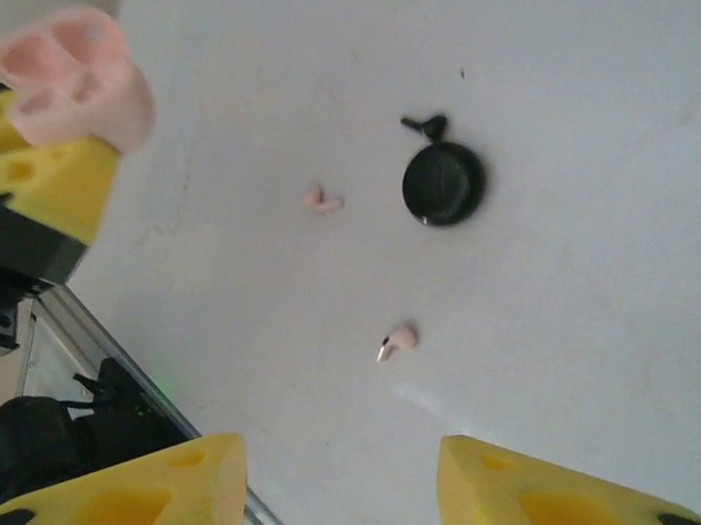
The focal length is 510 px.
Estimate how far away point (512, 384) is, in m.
0.28
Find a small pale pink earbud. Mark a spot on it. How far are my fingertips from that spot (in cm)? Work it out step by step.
Where the fingertips would meet: pixel (342, 457), depth ≈ 9.4 cm
Small pale pink earbud: pixel (402, 337), depth ≈ 31.3 cm
Forward = object depth − fingertip depth = 31.3 − 9.4 = 21.9 cm
Right of the fingertips ≈ 4.0 cm
Down from the fingertips ≈ 0.4 cm
Total distance = √(forward² + right² + down²) = √(21.9² + 4.0² + 0.4²) = 22.3 cm
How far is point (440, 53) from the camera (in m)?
0.30
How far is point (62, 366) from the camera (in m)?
0.64
